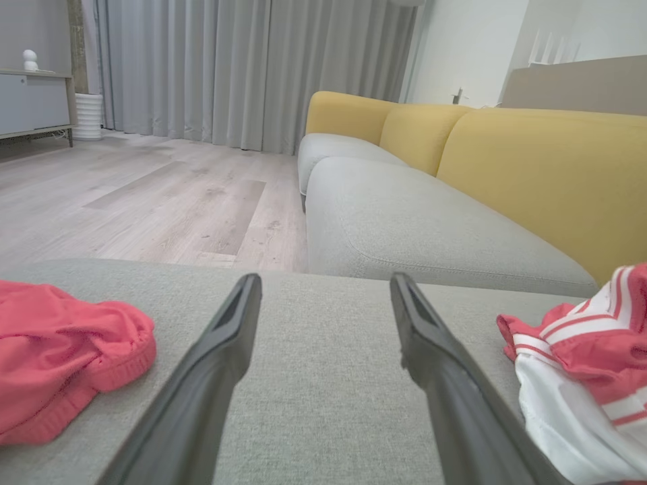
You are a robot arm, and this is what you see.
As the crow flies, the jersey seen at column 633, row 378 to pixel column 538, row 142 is 0.992 m.
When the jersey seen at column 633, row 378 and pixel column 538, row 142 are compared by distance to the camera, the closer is the jersey seen at column 633, row 378.
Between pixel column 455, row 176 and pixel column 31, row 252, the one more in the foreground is pixel column 31, row 252.
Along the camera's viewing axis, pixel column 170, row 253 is 1.174 m out.
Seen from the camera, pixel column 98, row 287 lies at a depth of 0.324 m.
